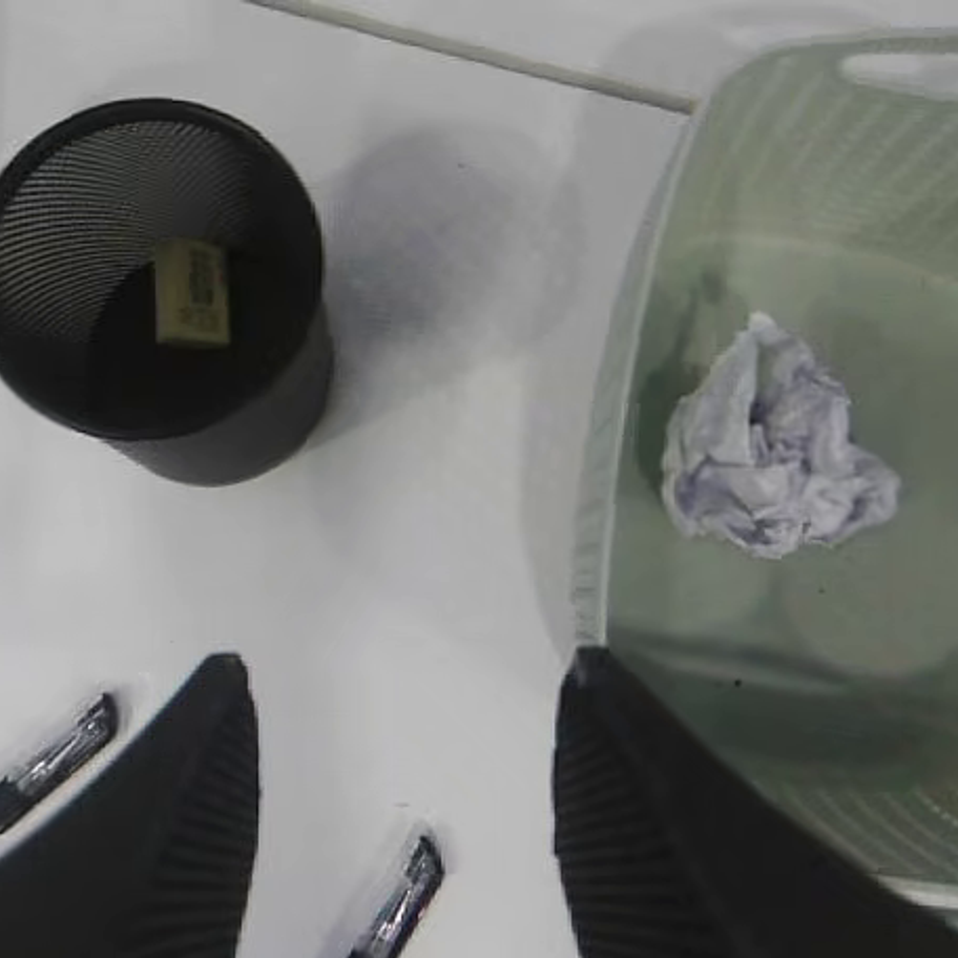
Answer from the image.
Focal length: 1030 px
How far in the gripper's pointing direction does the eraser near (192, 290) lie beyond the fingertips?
roughly 22.0 cm
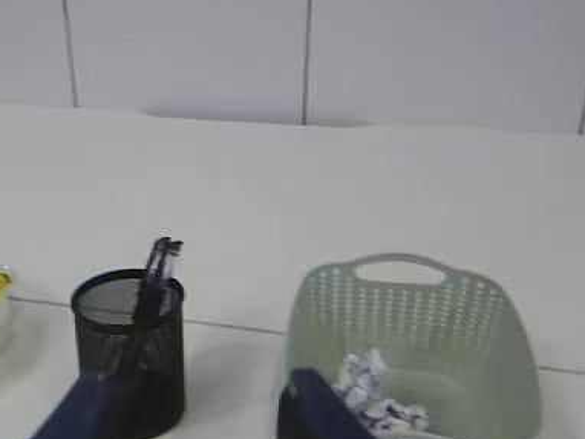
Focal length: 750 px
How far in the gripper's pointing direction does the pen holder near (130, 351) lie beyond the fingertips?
roughly 33.9 cm
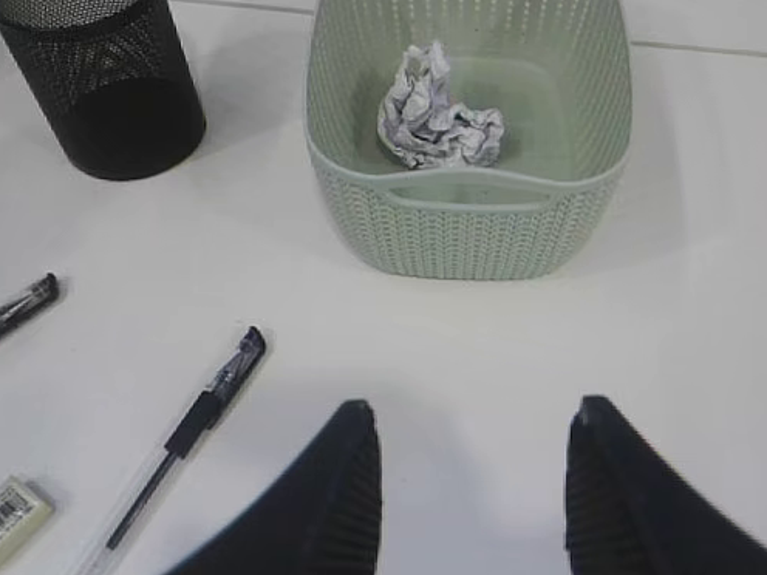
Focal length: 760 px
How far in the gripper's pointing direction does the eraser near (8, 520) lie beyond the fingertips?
roughly 14.4 cm
